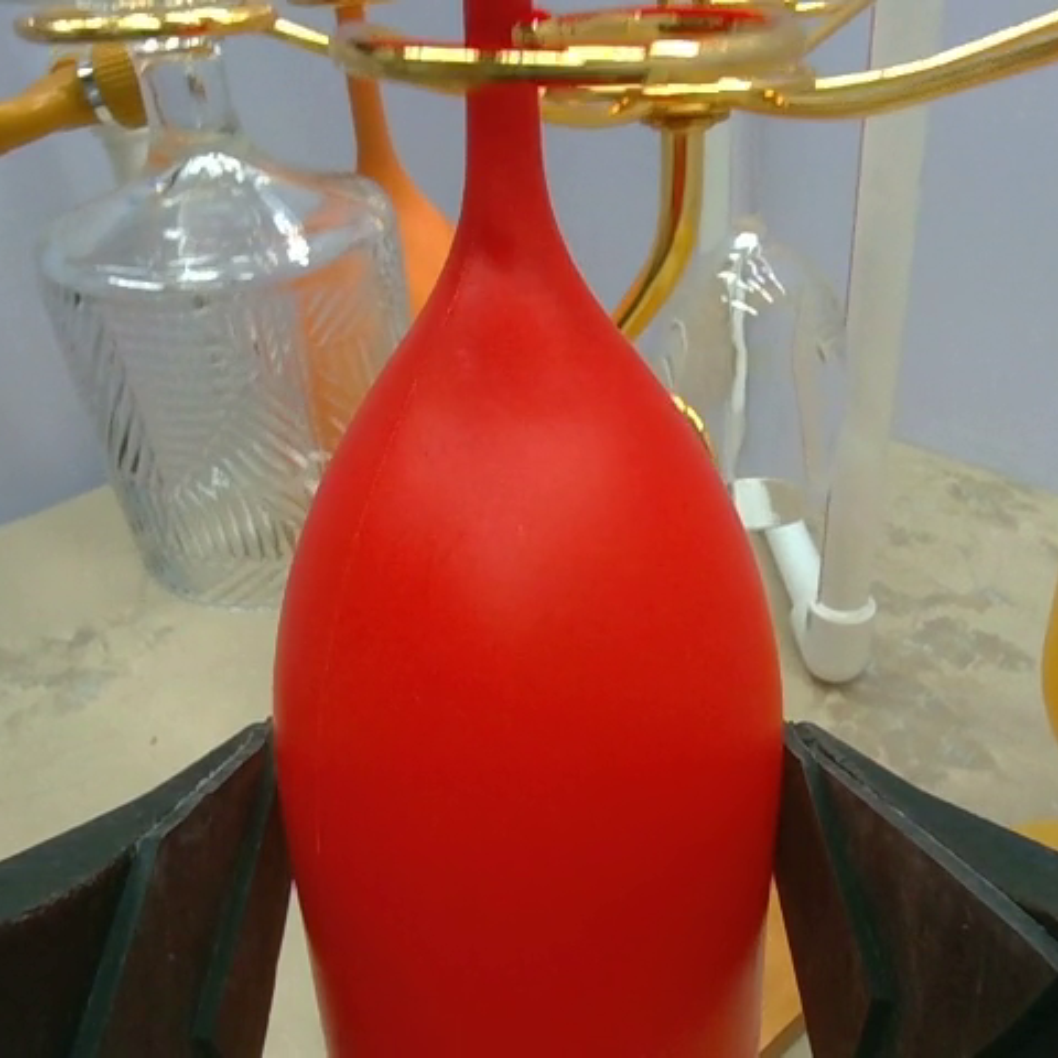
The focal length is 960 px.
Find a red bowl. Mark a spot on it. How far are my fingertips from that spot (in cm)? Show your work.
Where the fingertips would meet: at (539, 712), depth ≈ 14.8 cm
Red bowl: at (525, 618), depth ≈ 10.0 cm
Ahead = object depth - fingertip depth = 10.0 - 14.8 = -4.8 cm
Right of the fingertips ≈ -0.1 cm
Down from the fingertips ≈ -1.8 cm
Total distance = √(ahead² + right² + down²) = √((-4.8)² + (-0.1)² + (-1.8)²) = 5.1 cm
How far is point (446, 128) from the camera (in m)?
0.86
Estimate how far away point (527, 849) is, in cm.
10.4
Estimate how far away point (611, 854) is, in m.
0.11
